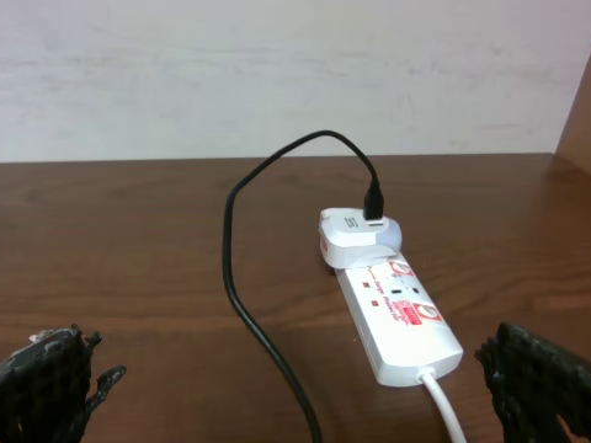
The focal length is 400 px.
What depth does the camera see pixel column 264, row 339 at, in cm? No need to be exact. 30 centimeters.
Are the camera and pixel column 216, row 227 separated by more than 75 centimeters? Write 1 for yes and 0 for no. 0
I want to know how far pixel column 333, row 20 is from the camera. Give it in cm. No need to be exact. 53 centimeters.
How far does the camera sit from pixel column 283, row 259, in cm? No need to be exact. 39 centimeters.
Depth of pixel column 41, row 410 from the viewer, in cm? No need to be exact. 8 centimeters.
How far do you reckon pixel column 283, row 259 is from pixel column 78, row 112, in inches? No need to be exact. 15 inches.
